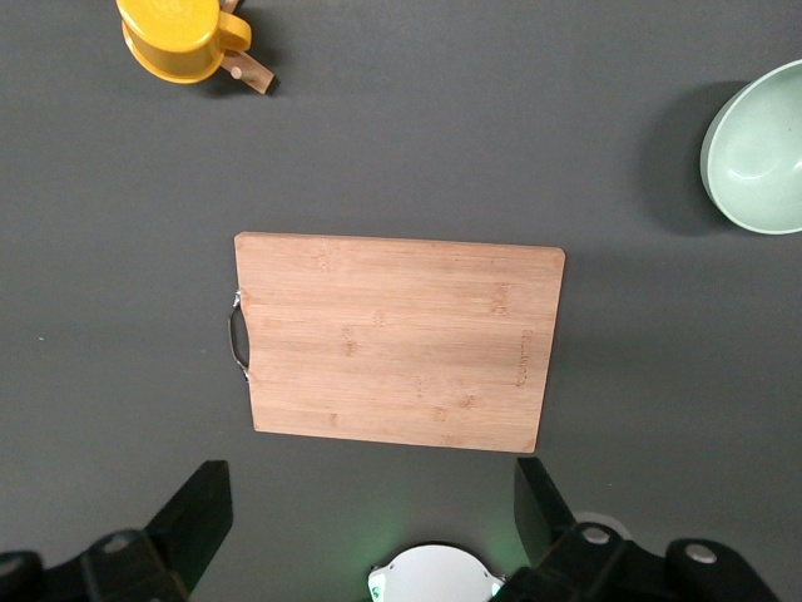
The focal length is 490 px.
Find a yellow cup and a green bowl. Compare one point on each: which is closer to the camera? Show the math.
Yellow cup: pixel (179, 38), depth ≈ 34.6 cm
Green bowl: pixel (753, 141), depth ≈ 42.9 cm
Comparison: 34.6 < 42.9
Closer: yellow cup
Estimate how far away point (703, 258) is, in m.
0.473
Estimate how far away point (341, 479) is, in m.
0.605
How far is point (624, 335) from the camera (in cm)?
50.7
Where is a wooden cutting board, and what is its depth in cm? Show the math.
Position in the image: (394, 341)
Edge pixels: (248, 334), (549, 350)
Apparent size = sqrt((549 - 248)^2 + (350 - 334)^2) = 301 px
Real size ≈ 32.5 cm
Distance = focal length * real size / apparent size = 490 * 32.5 / 301 = 52.9 cm
